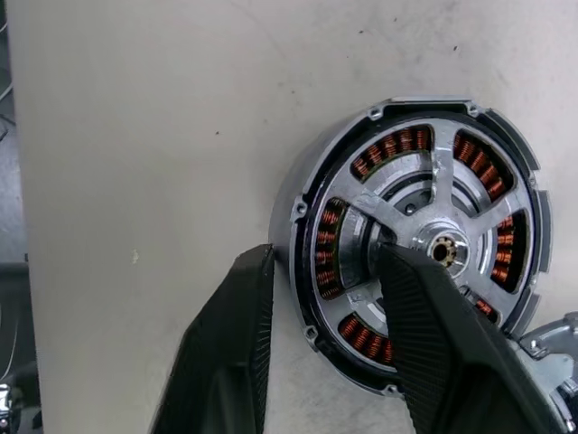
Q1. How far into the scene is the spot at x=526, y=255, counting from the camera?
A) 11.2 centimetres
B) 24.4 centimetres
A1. A

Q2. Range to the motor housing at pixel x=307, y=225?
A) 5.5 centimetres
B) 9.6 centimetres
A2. B

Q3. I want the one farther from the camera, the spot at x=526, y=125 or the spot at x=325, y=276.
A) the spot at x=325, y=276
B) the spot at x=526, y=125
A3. B

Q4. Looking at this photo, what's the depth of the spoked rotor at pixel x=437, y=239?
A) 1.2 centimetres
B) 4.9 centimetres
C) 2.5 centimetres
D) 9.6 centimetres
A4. D

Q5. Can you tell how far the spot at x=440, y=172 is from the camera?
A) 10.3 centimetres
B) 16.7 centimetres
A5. A

